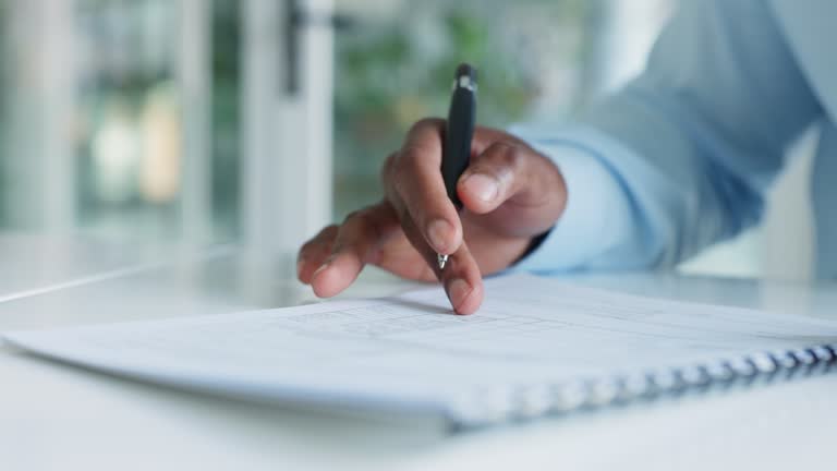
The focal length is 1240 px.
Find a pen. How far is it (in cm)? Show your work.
Location: (458, 135)
Opposite edges: (440, 268), (466, 65)
Size in the image = √((466 − 440)² + (268 − 65)²) = 205 px
Actual size ≈ 13.0 cm
Depth = focal length × actual size ÷ size in the image = 1240 × 13.0 ÷ 205 = 78.6 cm
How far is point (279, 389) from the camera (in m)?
0.511
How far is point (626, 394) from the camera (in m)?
0.523
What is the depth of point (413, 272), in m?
0.872
